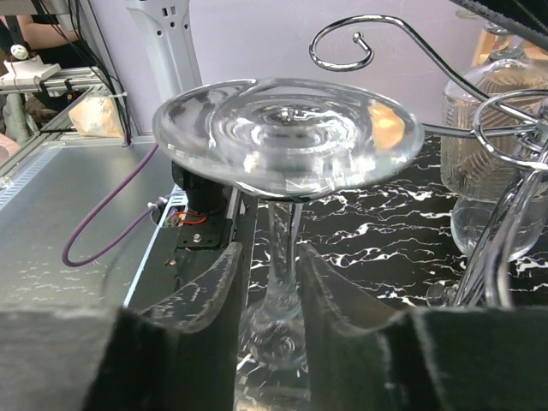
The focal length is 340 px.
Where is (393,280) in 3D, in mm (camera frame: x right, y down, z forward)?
(160, 98, 462)

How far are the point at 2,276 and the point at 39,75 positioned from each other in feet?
3.06

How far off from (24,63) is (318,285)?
1501mm

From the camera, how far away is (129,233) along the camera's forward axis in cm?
56.9

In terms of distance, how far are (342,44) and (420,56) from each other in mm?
168

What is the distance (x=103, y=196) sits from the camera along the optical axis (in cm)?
65.7

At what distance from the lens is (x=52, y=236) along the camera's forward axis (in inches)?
22.74

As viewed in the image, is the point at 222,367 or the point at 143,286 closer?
the point at 222,367

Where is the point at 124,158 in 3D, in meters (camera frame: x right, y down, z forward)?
(-0.350, -0.115, 0.764)

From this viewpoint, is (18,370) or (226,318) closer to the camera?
(18,370)

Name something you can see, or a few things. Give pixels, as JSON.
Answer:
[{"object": "wine glass rack", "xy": [342, 43]}]

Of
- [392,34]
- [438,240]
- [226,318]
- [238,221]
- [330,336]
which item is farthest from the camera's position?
[392,34]

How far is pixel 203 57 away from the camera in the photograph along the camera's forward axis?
72.8 cm

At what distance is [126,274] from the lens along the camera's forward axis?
499 millimetres

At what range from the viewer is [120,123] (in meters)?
0.81

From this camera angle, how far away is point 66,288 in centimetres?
48.6

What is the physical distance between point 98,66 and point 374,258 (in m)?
0.70

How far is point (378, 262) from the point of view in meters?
0.49
